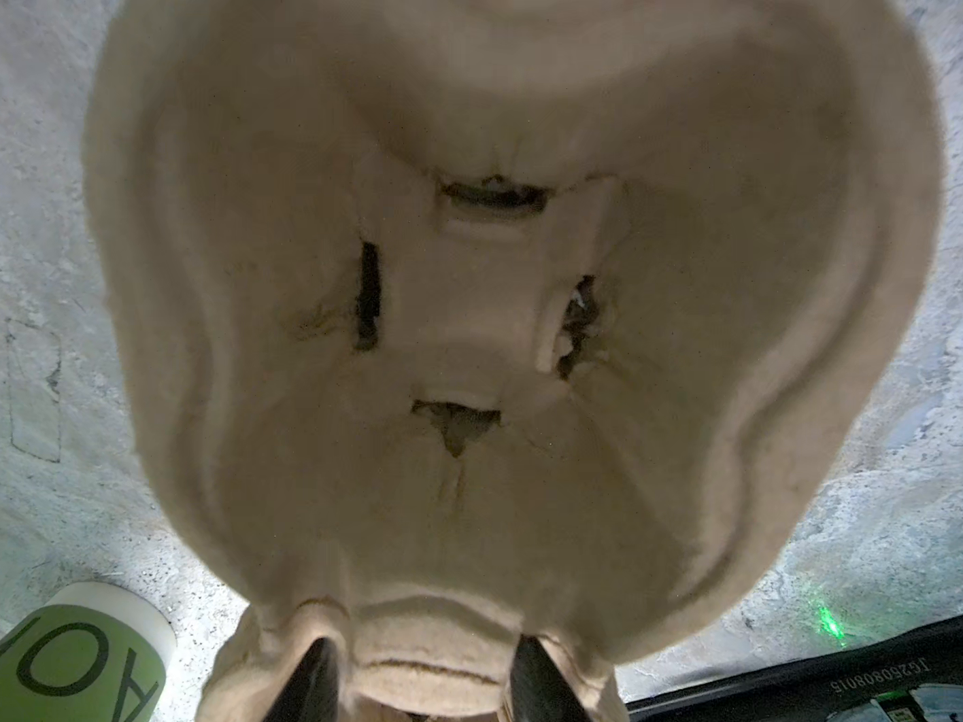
When the gripper slides sideways to push the pulp cup carrier, which side of the gripper leads, right or left, from the camera's view?
Answer: right
Seen from the wrist camera, if a straight sideways move brings the gripper against the pulp cup carrier, which side of the pulp cup carrier, right or left, stays untouched?
Answer: right
Would the takeout coffee cup need a longer hook than the pulp cup carrier to pull it in to the camera?
Answer: yes
A list sorted from nearest to farthest from the camera puts the pulp cup carrier before the takeout coffee cup. Is that order wrong or correct?
Answer: correct
